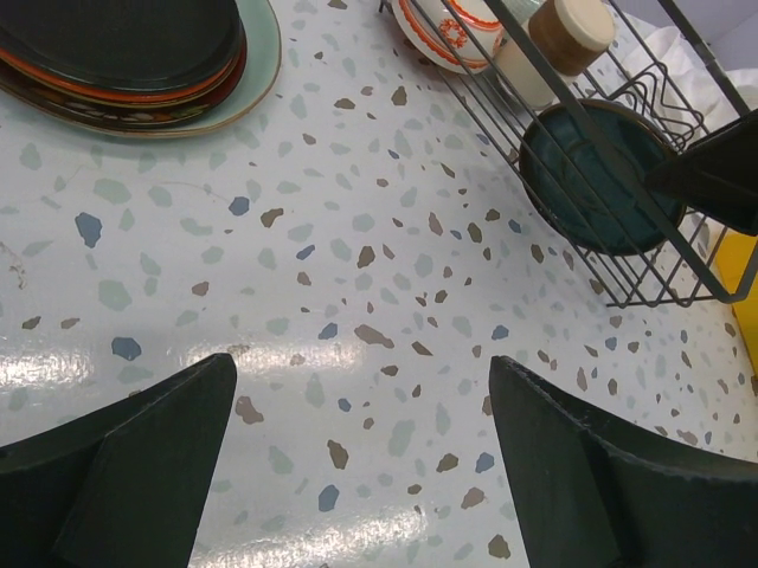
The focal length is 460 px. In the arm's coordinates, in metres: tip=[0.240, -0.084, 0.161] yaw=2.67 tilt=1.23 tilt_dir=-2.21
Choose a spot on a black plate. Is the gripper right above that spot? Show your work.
Black plate: at (156, 46)
Spot straight below the gripper: (262, 408)
Offset right in the image ≈ -0.090 m
Offset up in the image ≈ 0.198 m
Image right, in the arm's axes = (cos(yaw), sin(yaw)) = (cos(2.67), sin(2.67)) = (-0.891, 0.454)
Image up, in the arm's axes = (-sin(yaw), cos(yaw)) = (-0.454, -0.891)
Move = offset right * image right + offset up * image up = -0.090 * (-0.891, 0.454) + 0.198 * (-0.454, -0.891) = (-0.010, -0.217) m
New position = tip + move = (0.240, -0.084) + (-0.010, -0.217) = (0.230, -0.301) m
Distance to move = sqrt((-0.010)^2 + (-0.217)^2) = 0.217 m
Lined up (within 0.02 m)? 0.217 >= 0.02, so no
